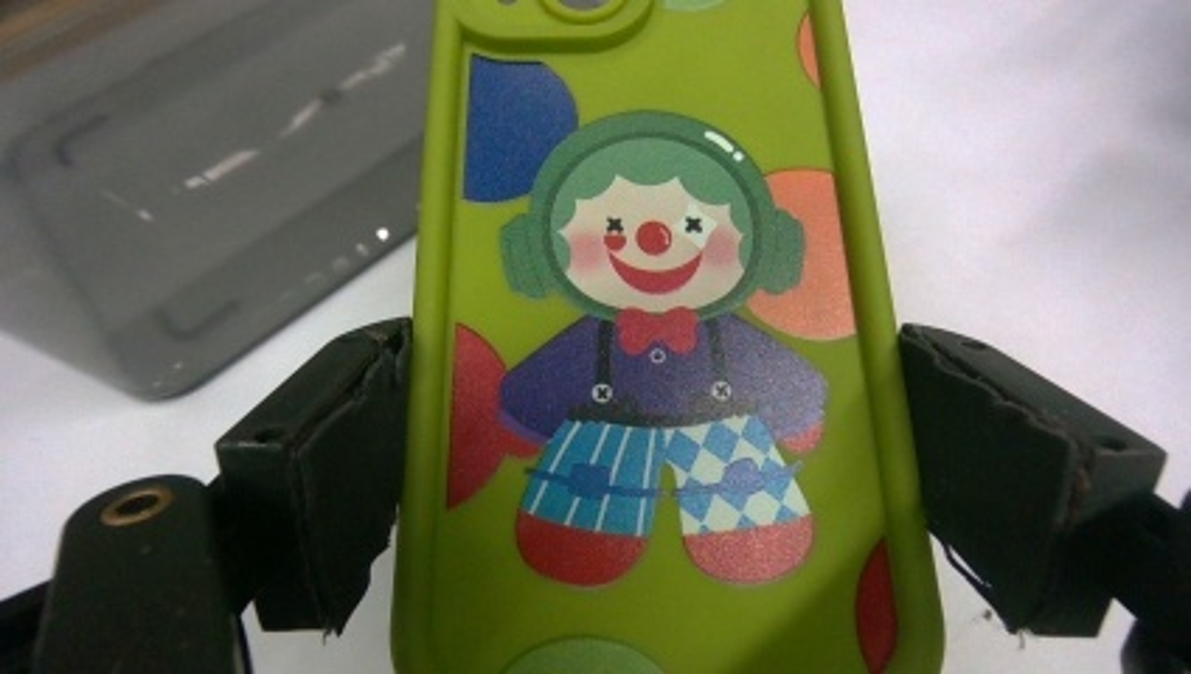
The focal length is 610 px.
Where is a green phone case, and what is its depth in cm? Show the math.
Location: (664, 509)
Endpoints: (414, 337), (894, 337)
Apparent size = 894 − 414 = 480 px
True size ≈ 6.8 cm
Distance = focal length × true size / apparent size = 610 × 6.8 / 480 = 8.6 cm
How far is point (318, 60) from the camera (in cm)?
25.4
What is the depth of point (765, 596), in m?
0.078
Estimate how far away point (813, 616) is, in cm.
7.9
